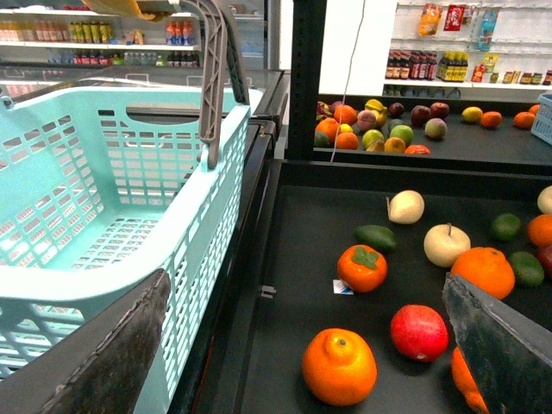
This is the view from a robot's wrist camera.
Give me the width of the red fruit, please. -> approx. 80 mm
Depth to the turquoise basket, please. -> approx. 518 mm
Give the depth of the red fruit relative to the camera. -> approx. 488 mm
